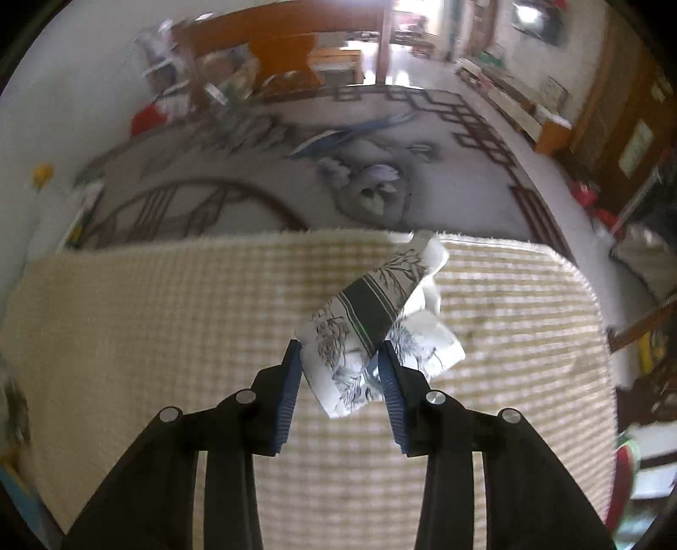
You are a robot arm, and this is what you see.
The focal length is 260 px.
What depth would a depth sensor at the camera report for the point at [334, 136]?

about 26.8 cm

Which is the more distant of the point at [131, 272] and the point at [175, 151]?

the point at [175, 151]

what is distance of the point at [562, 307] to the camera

about 15.6 cm

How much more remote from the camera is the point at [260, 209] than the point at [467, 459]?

about 16.5 cm

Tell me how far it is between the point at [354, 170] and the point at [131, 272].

about 23.6 cm

